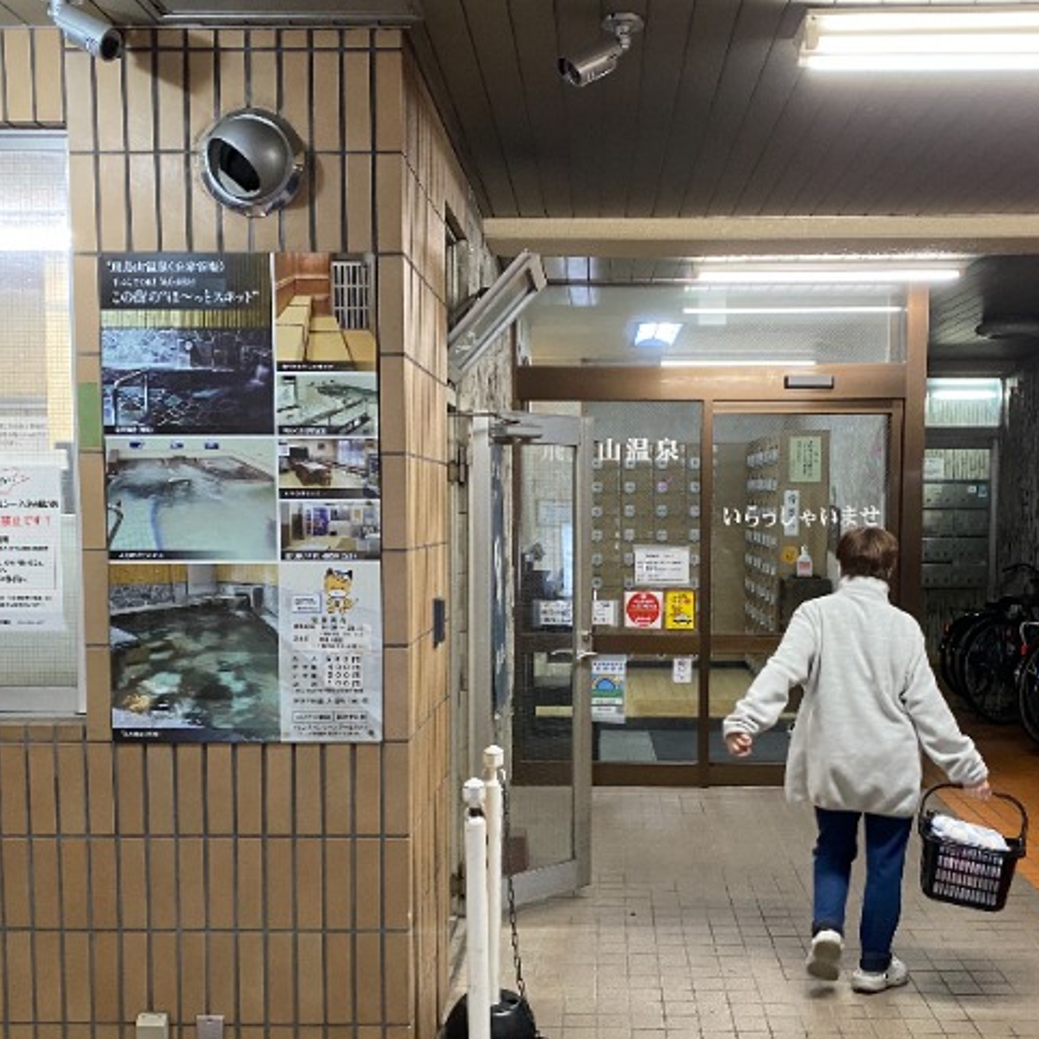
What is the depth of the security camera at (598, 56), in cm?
321.5
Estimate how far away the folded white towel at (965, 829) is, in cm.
442.6
